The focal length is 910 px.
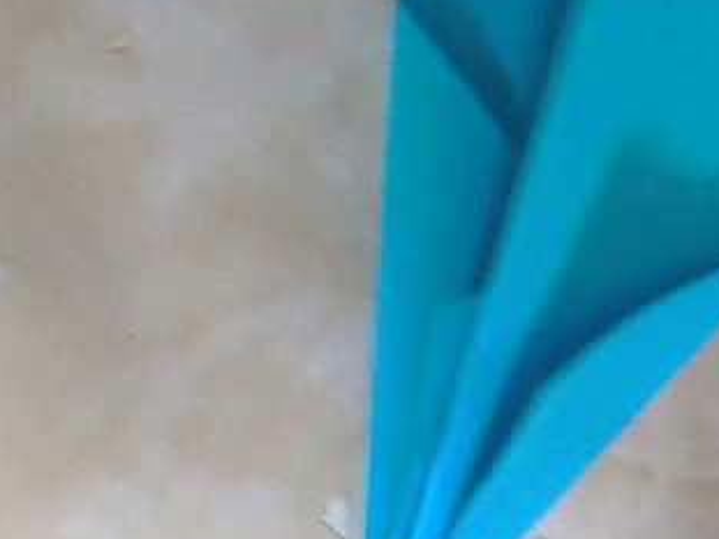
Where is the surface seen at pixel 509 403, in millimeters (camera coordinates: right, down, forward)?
(26, 23, 158)

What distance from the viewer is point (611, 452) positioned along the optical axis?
0.613 ft

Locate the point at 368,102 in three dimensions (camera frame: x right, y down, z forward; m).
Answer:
(0.002, -0.025, 0.137)

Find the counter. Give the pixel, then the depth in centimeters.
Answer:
[8, 176], 12.2 centimeters

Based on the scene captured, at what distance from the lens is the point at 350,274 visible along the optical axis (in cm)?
14.7

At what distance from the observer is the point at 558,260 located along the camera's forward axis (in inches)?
6.04

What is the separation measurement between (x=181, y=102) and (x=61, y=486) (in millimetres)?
62

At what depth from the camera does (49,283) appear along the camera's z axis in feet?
0.42

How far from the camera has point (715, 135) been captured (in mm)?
159

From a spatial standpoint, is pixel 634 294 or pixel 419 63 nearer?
pixel 419 63

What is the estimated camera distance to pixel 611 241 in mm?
157

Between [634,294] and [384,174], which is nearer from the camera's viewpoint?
[384,174]

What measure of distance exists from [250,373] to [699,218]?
86 millimetres

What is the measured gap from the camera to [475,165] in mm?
146

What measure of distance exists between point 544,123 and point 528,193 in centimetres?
1.1

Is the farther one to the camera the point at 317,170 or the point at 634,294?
the point at 634,294

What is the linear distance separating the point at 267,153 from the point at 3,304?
4.2 cm

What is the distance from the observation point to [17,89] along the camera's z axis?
0.12 meters
